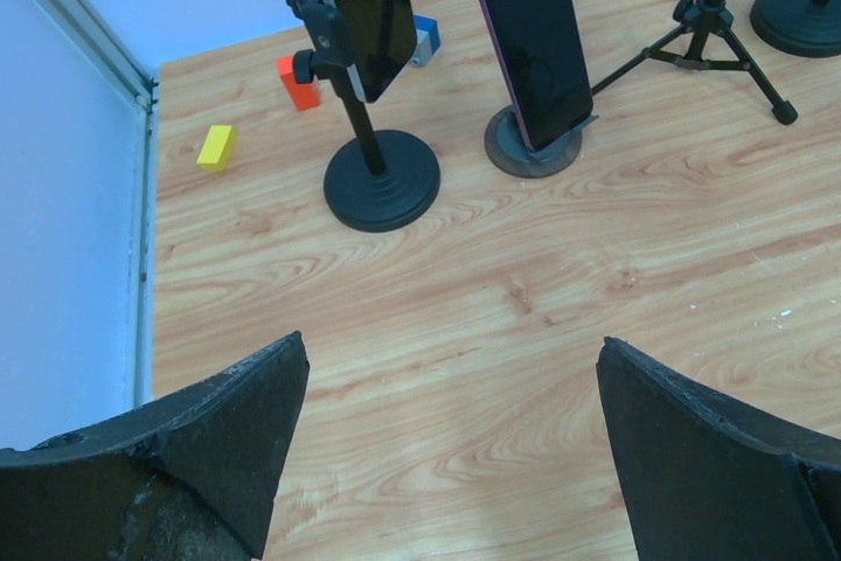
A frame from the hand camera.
(1) How far should you strafe to line up with the tall black stalk stand at 380,180?
[A] right by 71 millimeters
[B] left by 71 millimeters
Solution: B
(2) Is the black phone within 40 millimeters of the gripper's line of approach?
[A] No
[B] Yes
Solution: A
(3) how far till the fingertips are even with the low grey disc stand at 532,167
[A] 441 millimeters
[B] 645 millimeters
[C] 302 millimeters
[D] 206 millimeters
Solution: C
(4) Please estimate how far the tall black stalk stand at 380,180 lies ahead of the gripper tips along its pointing axis.
[A] 81 millimeters
[B] 291 millimeters
[C] 153 millimeters
[D] 43 millimeters
Solution: B
